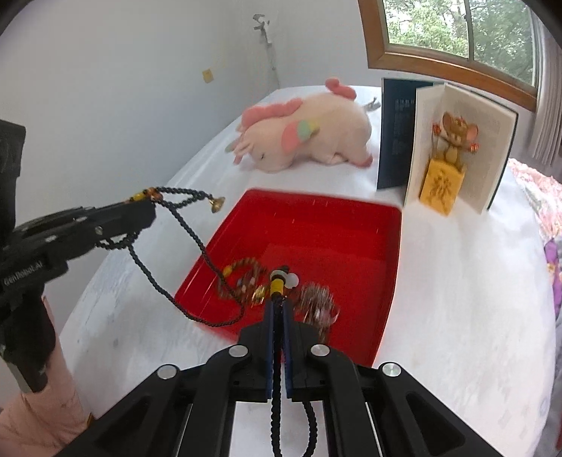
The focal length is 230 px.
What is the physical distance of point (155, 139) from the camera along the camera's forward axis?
1.10 metres

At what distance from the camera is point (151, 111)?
1.01 m

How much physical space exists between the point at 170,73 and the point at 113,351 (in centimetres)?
139.4

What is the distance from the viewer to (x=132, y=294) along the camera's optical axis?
14.89 inches

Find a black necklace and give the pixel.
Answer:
(187, 250)

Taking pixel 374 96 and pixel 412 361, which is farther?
pixel 374 96

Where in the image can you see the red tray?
(390, 253)

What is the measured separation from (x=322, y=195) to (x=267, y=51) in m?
1.71

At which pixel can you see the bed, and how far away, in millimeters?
(465, 291), 240 millimeters

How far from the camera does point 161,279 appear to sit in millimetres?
384

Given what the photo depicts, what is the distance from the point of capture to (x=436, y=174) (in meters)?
0.32

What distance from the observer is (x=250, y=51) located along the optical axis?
143.1cm

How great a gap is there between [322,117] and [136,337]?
52.9 centimetres

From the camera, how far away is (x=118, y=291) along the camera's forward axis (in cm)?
39.4

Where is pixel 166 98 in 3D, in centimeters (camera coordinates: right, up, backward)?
(-65.1, 76.3, -106.1)

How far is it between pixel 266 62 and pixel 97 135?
1.33 meters

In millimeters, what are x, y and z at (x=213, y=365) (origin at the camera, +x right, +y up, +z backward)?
(-23, -46, -66)

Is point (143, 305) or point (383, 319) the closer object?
point (383, 319)

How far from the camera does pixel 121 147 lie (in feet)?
3.01

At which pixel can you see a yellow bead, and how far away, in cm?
(277, 285), 13.2 cm

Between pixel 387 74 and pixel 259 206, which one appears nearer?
pixel 259 206
